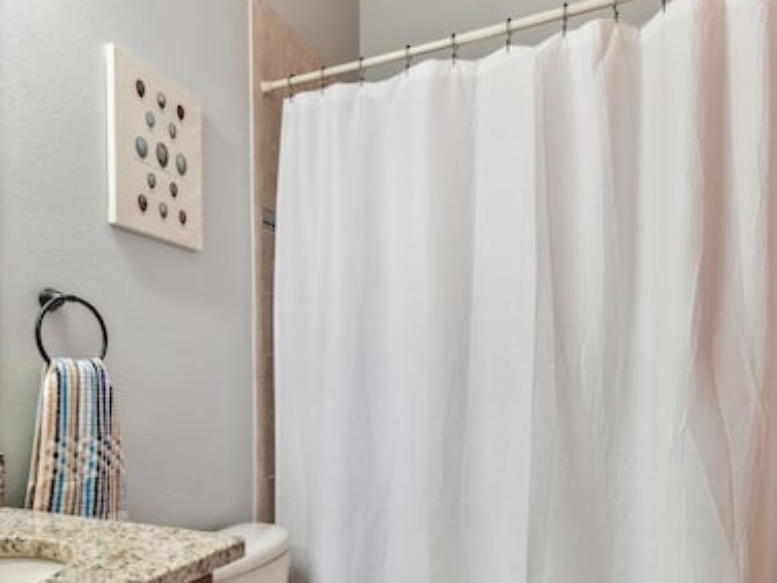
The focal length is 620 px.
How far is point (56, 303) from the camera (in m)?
1.128
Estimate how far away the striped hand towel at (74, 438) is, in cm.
106.9
